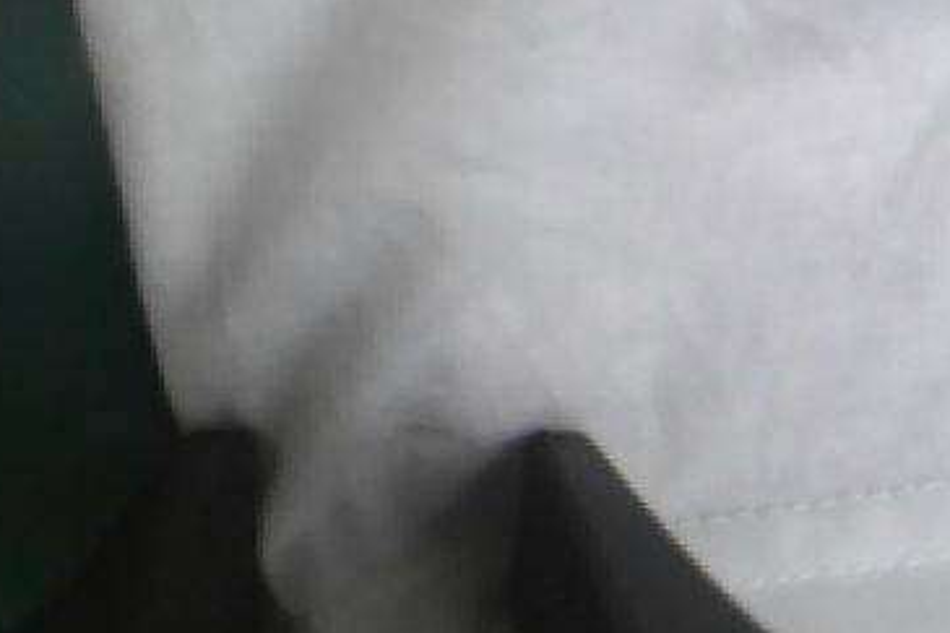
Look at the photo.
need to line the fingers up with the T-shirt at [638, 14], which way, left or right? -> Right
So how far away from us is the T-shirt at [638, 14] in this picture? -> 10.4 centimeters
